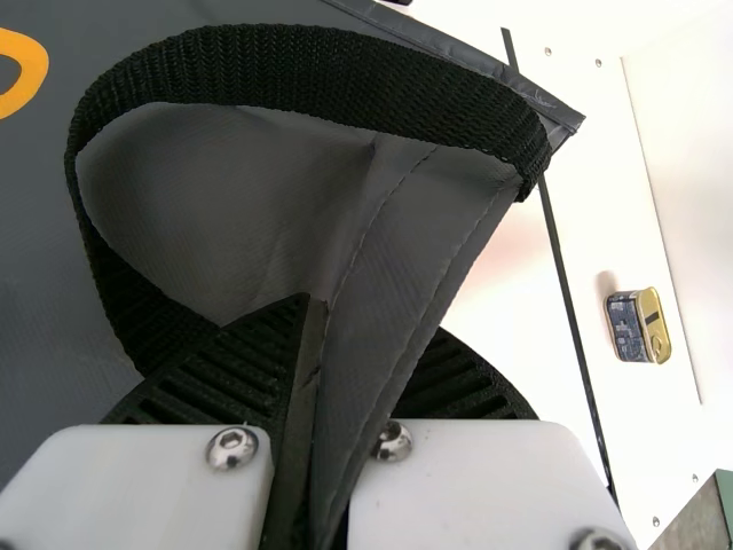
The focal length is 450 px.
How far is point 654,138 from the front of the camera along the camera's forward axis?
2.367 feet

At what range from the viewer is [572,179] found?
60.4 cm

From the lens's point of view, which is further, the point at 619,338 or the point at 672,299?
the point at 672,299

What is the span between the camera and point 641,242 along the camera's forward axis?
2.242 ft

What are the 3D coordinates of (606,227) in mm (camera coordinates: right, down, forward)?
(342, -58, 633)

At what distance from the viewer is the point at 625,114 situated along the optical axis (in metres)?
0.718

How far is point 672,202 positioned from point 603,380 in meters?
0.343

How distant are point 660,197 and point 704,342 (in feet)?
0.796

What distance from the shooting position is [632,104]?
739 mm

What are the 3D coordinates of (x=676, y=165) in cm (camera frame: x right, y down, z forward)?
(49.1, -16.2, 70.1)

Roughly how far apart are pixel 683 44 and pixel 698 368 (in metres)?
0.513

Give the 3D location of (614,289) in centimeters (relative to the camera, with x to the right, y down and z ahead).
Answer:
(34.6, 3.0, 62.0)

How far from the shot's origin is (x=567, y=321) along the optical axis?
0.551m

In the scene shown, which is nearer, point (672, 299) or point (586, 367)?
point (586, 367)

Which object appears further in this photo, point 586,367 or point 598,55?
point 598,55

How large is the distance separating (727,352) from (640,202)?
0.881ft

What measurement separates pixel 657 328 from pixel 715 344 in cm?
20.8

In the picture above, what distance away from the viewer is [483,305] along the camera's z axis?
1.560ft

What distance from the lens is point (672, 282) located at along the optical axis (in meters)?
0.725

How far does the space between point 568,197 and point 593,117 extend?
16.4 cm

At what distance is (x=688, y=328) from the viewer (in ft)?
2.372
